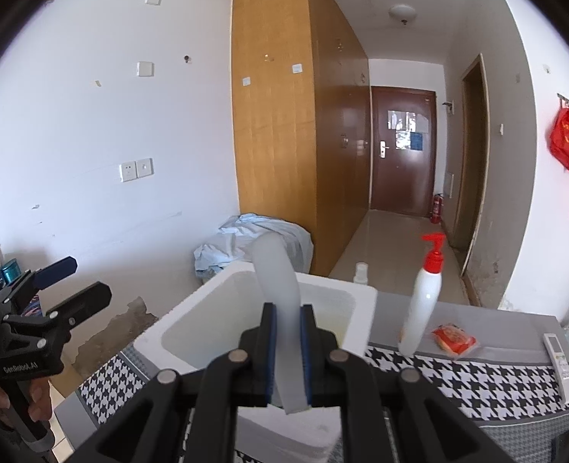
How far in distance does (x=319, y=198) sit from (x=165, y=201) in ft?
2.951

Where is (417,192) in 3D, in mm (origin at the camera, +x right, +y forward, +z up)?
(2069, 3210, 644)

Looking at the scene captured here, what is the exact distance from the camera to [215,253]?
4.102ft

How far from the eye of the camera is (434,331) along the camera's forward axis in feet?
1.073

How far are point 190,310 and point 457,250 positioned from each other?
2.834 meters

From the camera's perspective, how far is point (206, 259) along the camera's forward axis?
1.253 meters

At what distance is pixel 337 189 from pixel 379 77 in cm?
257.1

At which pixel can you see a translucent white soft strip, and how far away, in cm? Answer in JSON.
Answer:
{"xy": [277, 272], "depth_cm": 13.1}

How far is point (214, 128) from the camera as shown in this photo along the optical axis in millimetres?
1327

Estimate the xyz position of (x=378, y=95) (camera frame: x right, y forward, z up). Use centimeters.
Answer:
(142.1, 298.2, 213.0)

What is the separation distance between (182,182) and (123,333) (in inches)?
34.17

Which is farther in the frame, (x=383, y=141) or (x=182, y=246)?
(x=383, y=141)

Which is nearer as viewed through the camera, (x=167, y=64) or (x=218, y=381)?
(x=218, y=381)

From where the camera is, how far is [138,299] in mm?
1011

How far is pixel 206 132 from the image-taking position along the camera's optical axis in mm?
1280

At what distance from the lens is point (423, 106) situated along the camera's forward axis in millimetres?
2716

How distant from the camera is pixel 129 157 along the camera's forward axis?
0.881 metres

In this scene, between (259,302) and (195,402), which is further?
(259,302)
